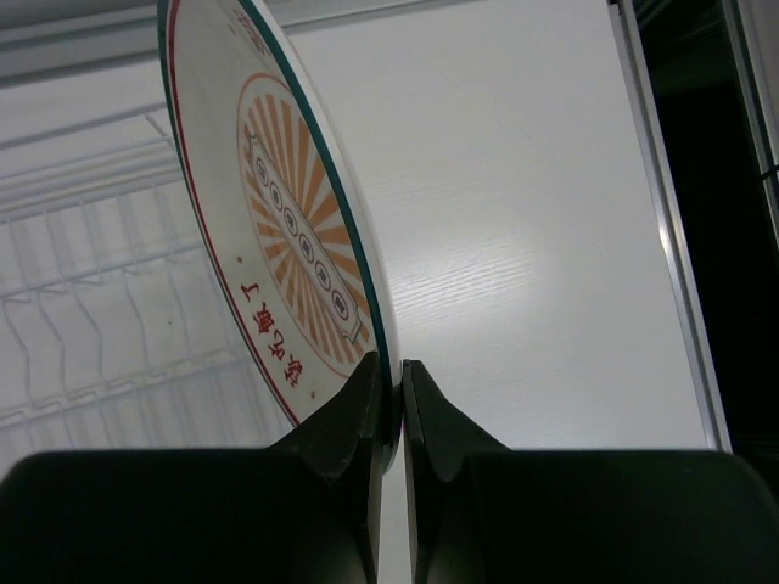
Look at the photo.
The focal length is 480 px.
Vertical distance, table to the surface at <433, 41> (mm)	0
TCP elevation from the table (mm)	299
